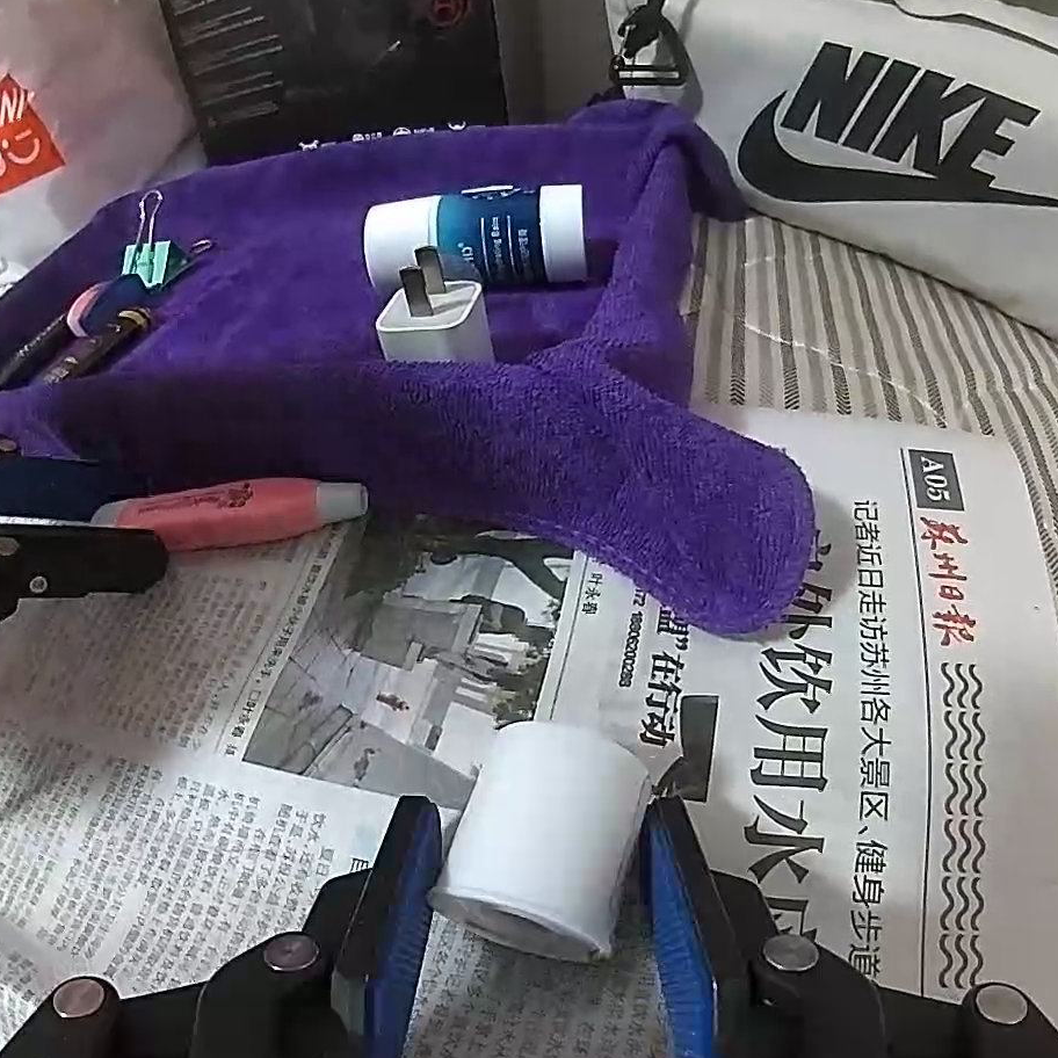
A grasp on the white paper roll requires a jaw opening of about 2.6 centimetres.
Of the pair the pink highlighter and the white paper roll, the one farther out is the pink highlighter.
